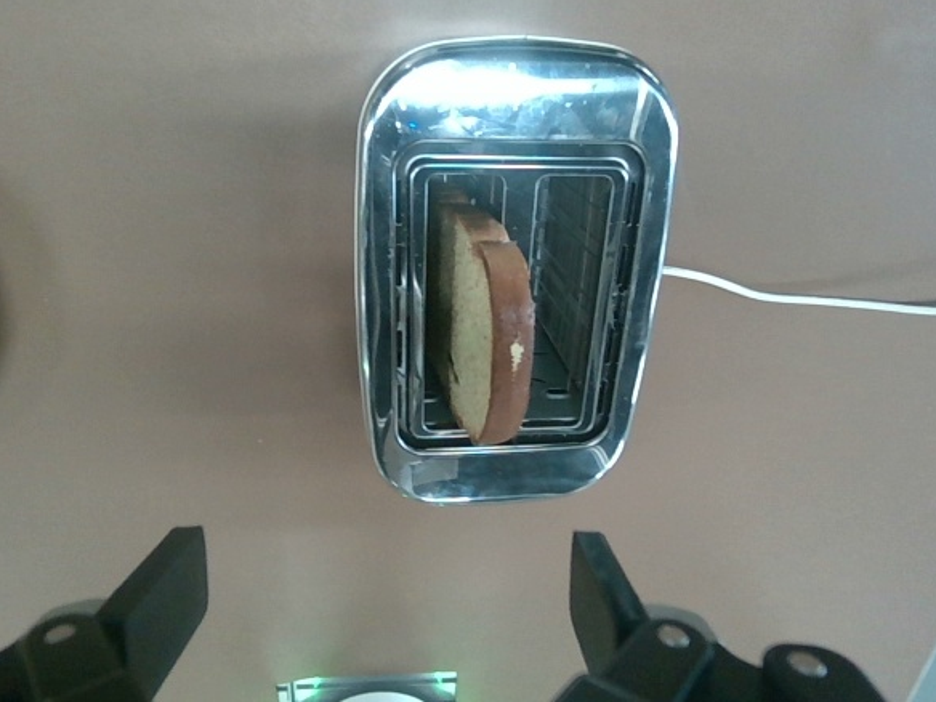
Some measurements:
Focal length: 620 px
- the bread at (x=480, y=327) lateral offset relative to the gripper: right: 3cm
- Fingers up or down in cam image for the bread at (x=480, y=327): up
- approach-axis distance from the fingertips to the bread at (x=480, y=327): 12cm
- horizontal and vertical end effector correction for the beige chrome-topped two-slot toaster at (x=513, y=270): right: 4cm and up: 7cm
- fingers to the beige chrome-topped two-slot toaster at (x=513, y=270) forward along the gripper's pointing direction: 11cm
